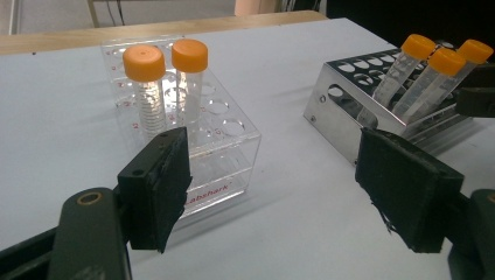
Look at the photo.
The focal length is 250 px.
Prompt: From this vantage point, how far off is the orange cap at <143, 57> in cm? Round it.
Response: About 13 cm.

Prompt: Before I do anything, I need to know how wide the orange cap at <143, 57> is. Measure in cm. Round it.
Response: About 2 cm.

